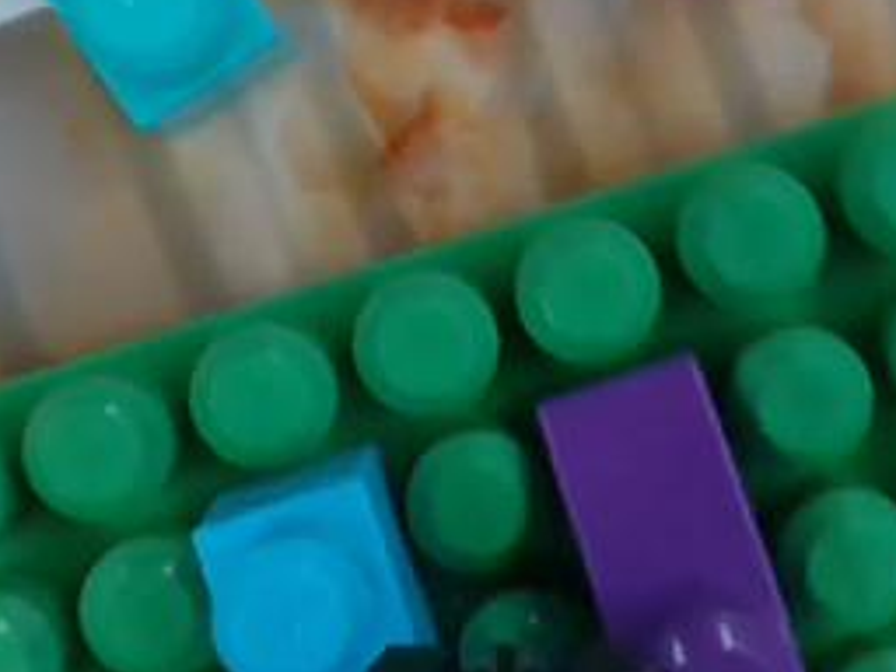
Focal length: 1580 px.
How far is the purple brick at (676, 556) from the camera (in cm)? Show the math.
Physical size: about 3.1 cm
Edges: (591, 585), (757, 529)
Size in pixels = sqrt((757 - 591)^2 + (585 - 529)^2) = 175 px
Depth = focal length * physical size / size in pixels = 1580 * 3.1 / 175 = 28.0 cm
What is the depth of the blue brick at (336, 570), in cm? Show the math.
Physical size: about 3.6 cm
Edges: (212, 612), (405, 548)
Size in pixels = sqrt((405 - 212)^2 + (612 - 548)^2) = 203 px
Depth = focal length * physical size / size in pixels = 1580 * 3.6 / 203 = 28.0 cm
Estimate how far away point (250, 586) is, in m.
0.262
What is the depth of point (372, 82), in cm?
32.9
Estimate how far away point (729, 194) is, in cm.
28.9
